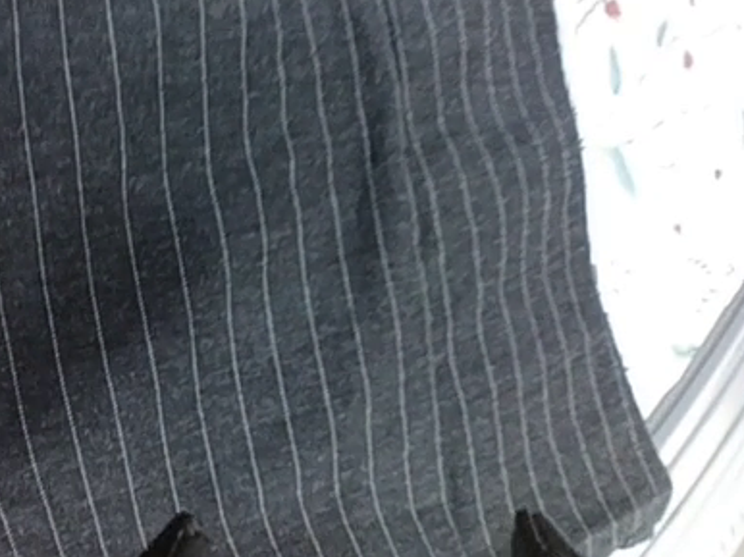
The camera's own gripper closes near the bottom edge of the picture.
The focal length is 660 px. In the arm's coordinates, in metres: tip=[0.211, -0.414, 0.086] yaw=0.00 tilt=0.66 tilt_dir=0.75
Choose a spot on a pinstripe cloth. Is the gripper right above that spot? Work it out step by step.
Pinstripe cloth: pixel (164, 191)
Where the gripper would land: (209, 406)
Gap right in the picture ≈ -0.010 m
Gap up in the picture ≈ 0.056 m
Picture right, in the arm's axes = (cos(yaw), sin(yaw)) = (cos(0.00), sin(0.00)) = (1.000, 0.000)
Picture up, in the arm's axes = (-sin(yaw), cos(yaw)) = (0.000, 1.000)
Move = gap right × picture right + gap up × picture up = -0.010 × (1.000, 0.000) + 0.056 × (0.000, 1.000) = (-0.010, 0.056) m
Target = tip + move = (0.211, -0.414) + (-0.010, 0.056) = (0.201, -0.358) m
Length of the move = √((-0.010)² + 0.056²) = 0.057 m
Lined up (within 0.02 m)? 0.057 ≥ 0.02, so no
